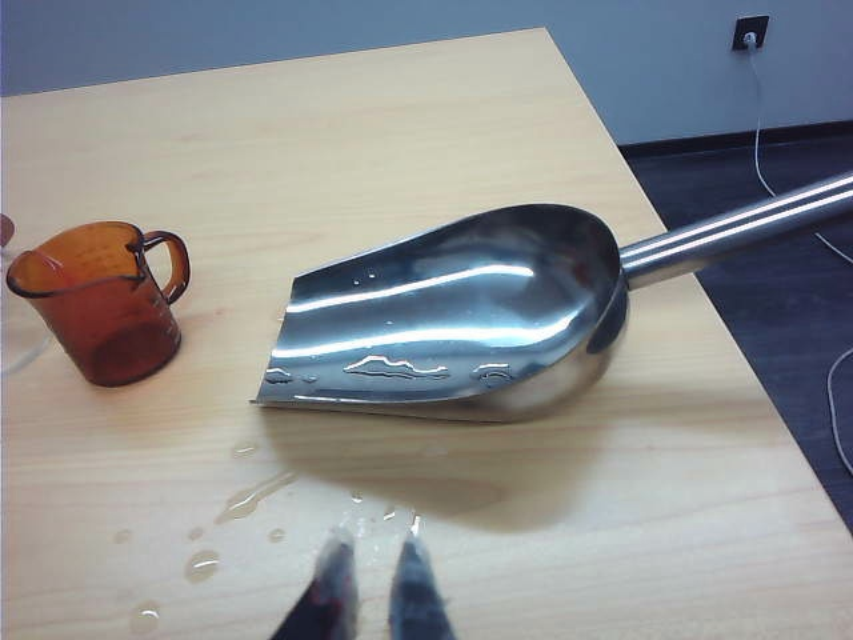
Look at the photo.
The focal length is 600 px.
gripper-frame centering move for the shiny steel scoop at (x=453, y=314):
1.4 centimetres right; 6.7 centimetres down.
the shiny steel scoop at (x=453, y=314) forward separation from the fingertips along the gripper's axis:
18.4 centimetres.
